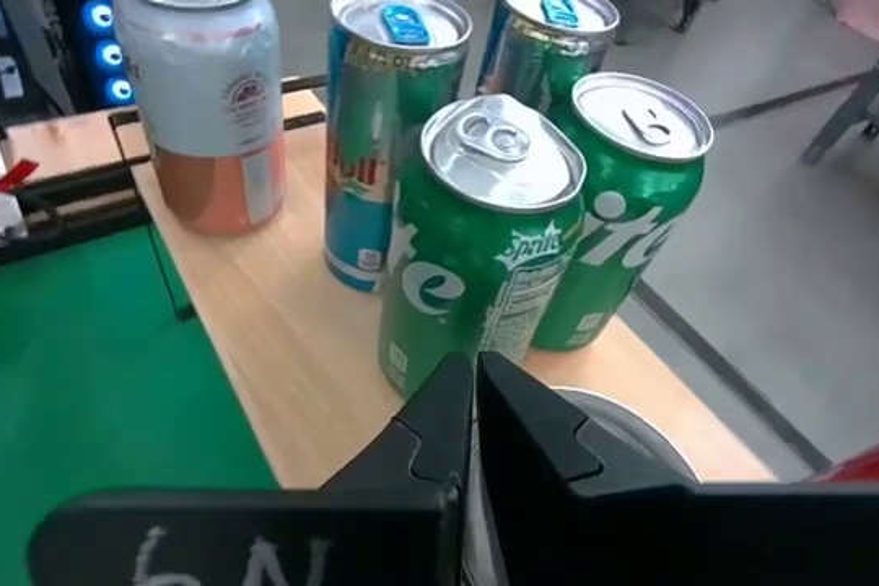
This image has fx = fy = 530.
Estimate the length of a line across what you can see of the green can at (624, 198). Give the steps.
Real size ≈ 9.9 cm
Edge pixels: (617, 308), (634, 74)
Apparent size = √((634 − 617)² + (308 − 74)²) = 235 px
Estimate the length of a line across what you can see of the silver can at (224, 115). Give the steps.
Real size ≈ 5.9 cm
Edge pixels: (142, 118), (281, 113)
Apparent size = √((281 − 142)² + (118 − 113)²) = 139 px
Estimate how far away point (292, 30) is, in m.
2.31
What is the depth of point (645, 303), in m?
1.64
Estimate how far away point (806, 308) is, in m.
1.72
